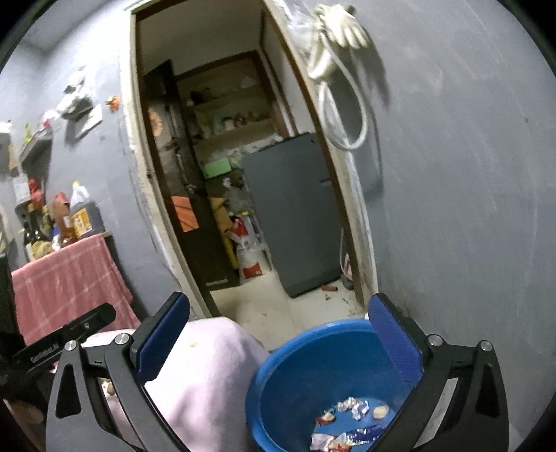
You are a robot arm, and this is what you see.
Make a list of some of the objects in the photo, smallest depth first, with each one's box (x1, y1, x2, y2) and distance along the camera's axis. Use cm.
- pink cloth: [83, 317, 269, 452], 18.6 cm
- blue plastic tub: [246, 320, 412, 452], 35.8 cm
- gray refrigerator: [243, 133, 341, 297], 107.8 cm
- dark wooden door: [143, 60, 239, 290], 145.6 cm
- red white plastic bag: [228, 217, 270, 281], 167.9 cm
- green box: [202, 158, 232, 179], 173.8 cm

